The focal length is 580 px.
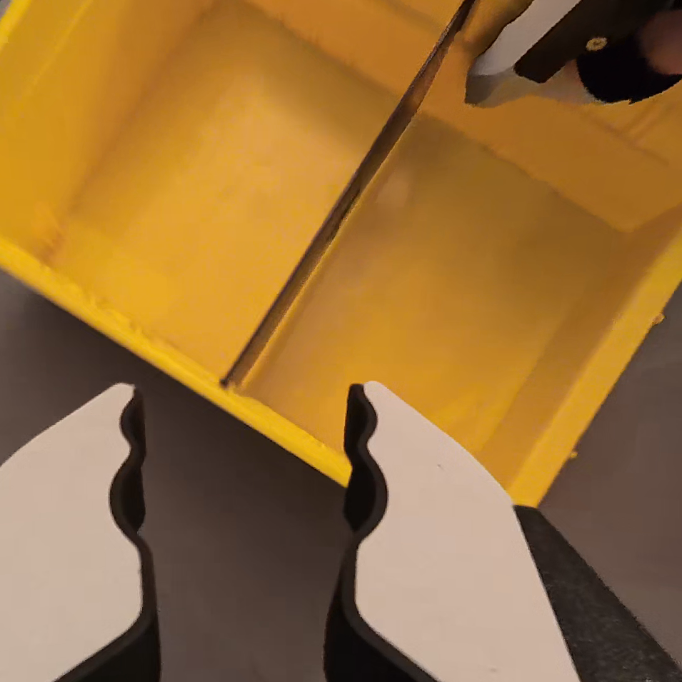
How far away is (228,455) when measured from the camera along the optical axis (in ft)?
1.002

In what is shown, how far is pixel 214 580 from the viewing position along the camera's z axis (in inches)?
11.51

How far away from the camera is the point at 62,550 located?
0.072 m

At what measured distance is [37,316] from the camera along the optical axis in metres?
0.305

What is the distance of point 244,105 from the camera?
33.6 cm

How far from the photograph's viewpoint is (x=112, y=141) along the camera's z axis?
320 mm
